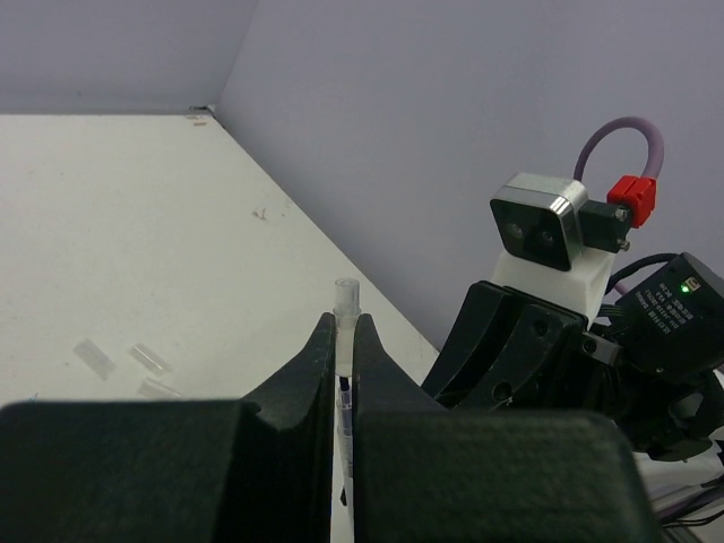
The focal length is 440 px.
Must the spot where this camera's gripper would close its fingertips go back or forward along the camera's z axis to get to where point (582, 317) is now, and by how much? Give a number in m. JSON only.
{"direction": "forward", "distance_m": 0.061}

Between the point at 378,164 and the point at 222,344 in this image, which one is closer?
the point at 222,344

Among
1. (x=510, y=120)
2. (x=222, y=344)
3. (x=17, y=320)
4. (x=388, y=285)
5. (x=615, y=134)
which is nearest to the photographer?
(x=17, y=320)

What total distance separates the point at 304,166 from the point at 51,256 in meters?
0.459

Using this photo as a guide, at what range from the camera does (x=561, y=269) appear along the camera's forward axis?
0.710 feet

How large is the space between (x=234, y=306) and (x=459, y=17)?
0.511 m

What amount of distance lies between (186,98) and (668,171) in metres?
0.798

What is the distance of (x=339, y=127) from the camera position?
2.523 ft

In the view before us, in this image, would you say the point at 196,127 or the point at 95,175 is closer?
the point at 95,175

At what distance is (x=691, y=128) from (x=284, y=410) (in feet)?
2.093

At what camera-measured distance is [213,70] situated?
821 mm

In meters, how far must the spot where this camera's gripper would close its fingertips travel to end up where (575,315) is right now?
0.124

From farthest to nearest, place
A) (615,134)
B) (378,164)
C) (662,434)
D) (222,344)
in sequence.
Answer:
(378,164)
(615,134)
(222,344)
(662,434)

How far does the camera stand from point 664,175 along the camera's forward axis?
0.555 metres

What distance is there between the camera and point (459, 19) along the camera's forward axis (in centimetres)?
62.6

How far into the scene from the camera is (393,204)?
0.760m

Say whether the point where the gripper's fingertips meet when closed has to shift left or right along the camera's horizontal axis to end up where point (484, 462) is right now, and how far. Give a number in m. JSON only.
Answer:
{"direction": "right", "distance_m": 0.017}

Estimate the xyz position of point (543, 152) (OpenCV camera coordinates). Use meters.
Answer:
(0.246, -0.173, 0.619)

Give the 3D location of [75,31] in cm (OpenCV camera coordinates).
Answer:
(-40.0, -33.2, 59.4)

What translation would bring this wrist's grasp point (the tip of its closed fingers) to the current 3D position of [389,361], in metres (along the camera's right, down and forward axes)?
(0.013, -0.003, -0.037)

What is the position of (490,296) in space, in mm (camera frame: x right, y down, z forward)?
(62, 11, 225)

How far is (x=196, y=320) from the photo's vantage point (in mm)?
520

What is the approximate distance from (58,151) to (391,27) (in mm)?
506

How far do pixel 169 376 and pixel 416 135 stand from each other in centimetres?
50.1

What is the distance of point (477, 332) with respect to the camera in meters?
0.220

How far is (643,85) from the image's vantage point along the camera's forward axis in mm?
540
